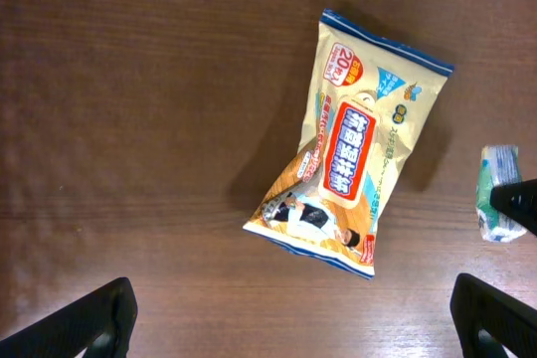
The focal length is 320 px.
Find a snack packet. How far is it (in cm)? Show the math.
Location: (378, 81)
Edges: (305, 255), (388, 40)
Span in pixels = √((388 − 305)² + (255 − 40)²) = 230 px
Actual span ≈ 22.0 cm
Depth = focal length × actual span ÷ span in pixels = 320 × 22.0 ÷ 230 = 30.6 cm
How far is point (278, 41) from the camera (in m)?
0.32
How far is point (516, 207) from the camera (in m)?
0.24
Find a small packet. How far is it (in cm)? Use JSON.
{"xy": [499, 172], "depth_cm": 26.4}
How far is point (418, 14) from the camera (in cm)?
32.6
